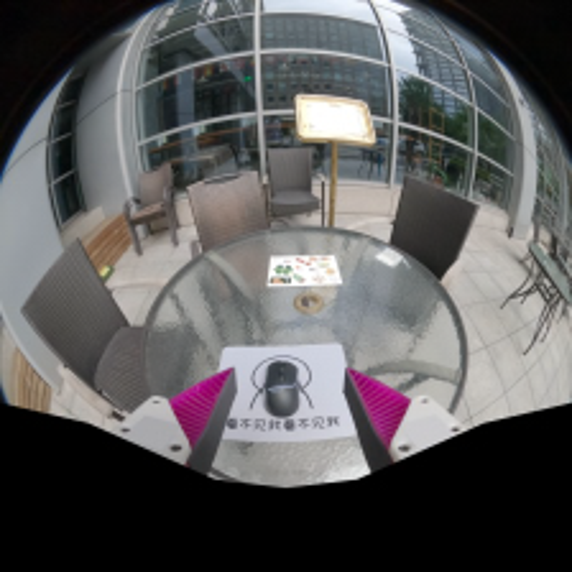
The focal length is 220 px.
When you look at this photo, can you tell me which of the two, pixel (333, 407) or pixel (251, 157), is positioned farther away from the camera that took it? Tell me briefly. Looks like pixel (251, 157).
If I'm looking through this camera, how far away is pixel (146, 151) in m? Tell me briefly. That's 2.4 meters.
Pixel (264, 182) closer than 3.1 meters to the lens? Yep.
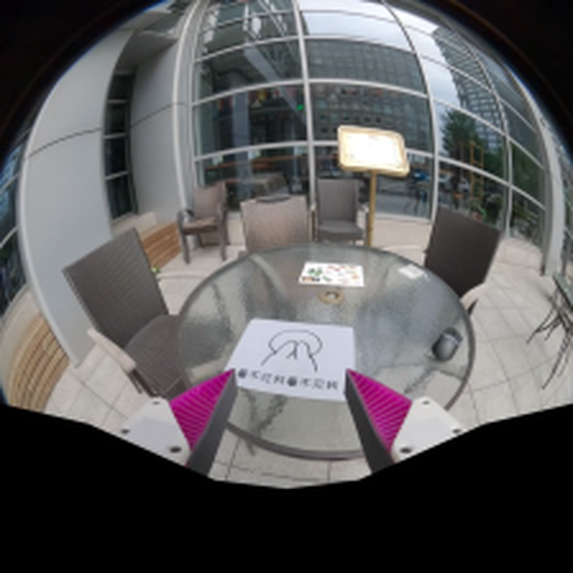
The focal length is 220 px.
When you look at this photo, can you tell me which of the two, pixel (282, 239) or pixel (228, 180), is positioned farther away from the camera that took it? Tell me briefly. Looks like pixel (228, 180).
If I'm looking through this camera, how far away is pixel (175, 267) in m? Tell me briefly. That's 2.8 meters.
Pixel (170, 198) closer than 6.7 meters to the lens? Yep.
